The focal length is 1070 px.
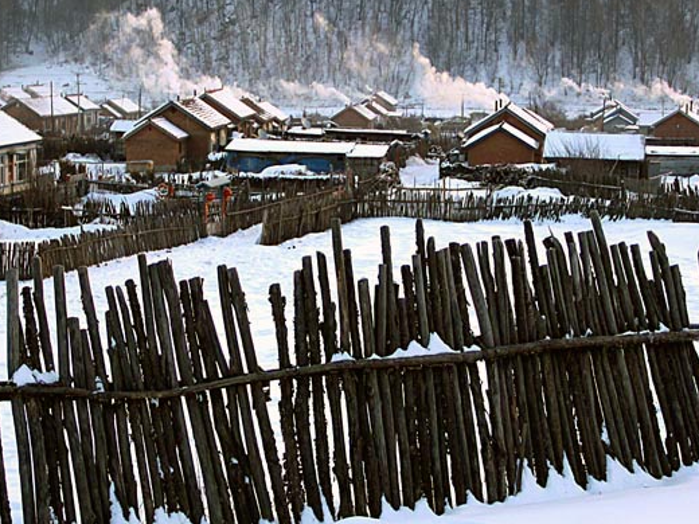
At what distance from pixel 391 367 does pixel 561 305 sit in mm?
1059

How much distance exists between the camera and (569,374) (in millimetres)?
5887

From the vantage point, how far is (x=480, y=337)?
18.7ft

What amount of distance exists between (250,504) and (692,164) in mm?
42950

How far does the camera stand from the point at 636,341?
19.6 ft

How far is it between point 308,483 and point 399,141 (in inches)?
1940

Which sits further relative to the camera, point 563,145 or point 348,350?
point 563,145

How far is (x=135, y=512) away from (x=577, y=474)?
92.7 inches

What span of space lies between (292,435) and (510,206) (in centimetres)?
2233

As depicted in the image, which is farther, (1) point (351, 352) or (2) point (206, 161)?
(2) point (206, 161)

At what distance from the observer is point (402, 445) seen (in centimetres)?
551

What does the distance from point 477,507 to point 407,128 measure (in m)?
68.5

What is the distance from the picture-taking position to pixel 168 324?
17.4 ft

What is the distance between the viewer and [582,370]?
231 inches

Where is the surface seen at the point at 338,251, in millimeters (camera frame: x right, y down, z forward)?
(-60, -53, 5668)

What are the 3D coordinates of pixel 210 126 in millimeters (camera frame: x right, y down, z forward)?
(-6515, -6332, 50539)

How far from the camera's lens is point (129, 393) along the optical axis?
517 centimetres

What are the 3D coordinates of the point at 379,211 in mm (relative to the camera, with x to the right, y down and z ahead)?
(755, -1256, 26754)

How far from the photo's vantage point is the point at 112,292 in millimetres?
5280

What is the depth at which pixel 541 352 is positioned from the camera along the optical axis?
580cm

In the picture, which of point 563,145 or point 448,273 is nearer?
point 448,273
